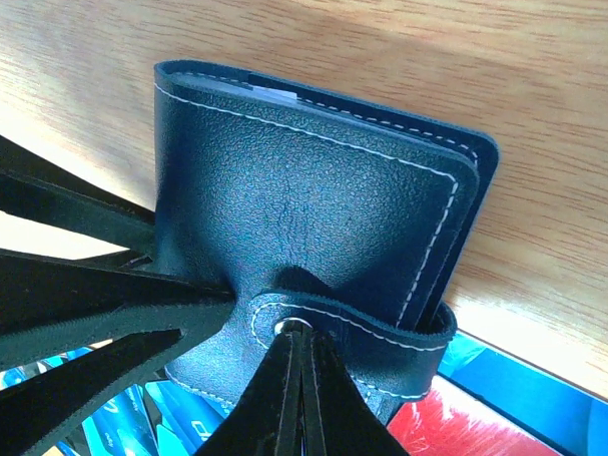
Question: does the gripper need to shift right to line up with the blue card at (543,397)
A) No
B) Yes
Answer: B

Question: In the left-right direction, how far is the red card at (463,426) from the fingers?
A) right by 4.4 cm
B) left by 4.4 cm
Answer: A

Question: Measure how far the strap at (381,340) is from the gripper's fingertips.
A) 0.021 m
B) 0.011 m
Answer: A

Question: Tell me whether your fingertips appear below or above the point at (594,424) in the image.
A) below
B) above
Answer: B

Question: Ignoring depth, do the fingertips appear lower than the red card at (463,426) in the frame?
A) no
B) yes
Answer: A

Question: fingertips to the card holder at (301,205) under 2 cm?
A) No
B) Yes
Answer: A

